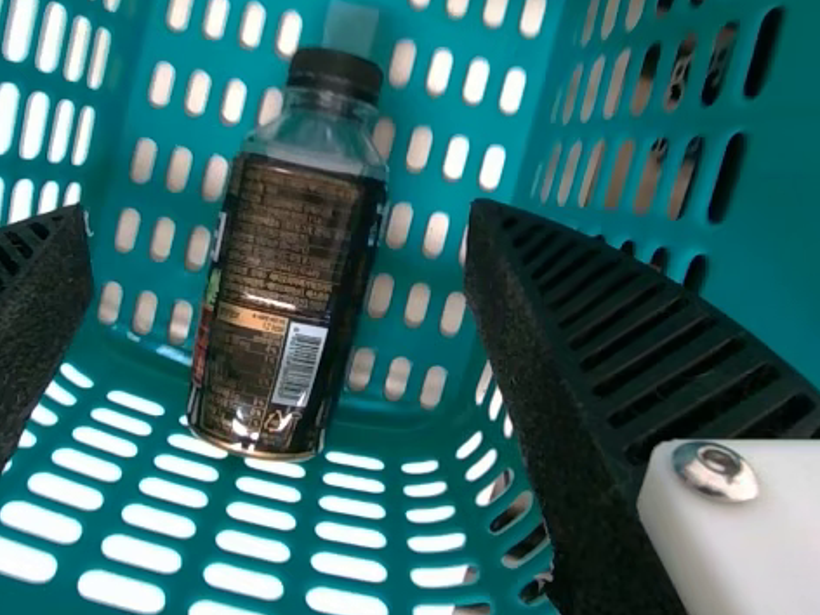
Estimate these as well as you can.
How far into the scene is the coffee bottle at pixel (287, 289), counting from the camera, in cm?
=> Roughly 25.0cm
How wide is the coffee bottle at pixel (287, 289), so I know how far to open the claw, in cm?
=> Roughly 6.0cm
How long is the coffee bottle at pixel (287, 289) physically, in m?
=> Roughly 0.159m
